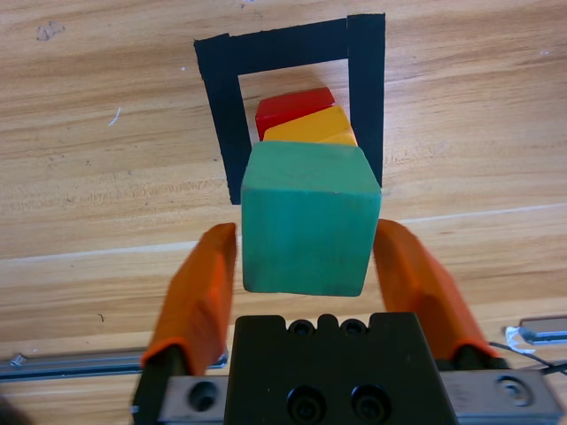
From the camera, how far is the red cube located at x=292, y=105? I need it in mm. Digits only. 178
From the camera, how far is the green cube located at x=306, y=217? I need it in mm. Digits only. 100
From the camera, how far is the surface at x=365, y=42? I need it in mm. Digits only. 187
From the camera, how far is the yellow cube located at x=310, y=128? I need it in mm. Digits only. 150
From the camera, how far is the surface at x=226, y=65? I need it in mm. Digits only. 194
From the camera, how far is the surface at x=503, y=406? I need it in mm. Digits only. 67
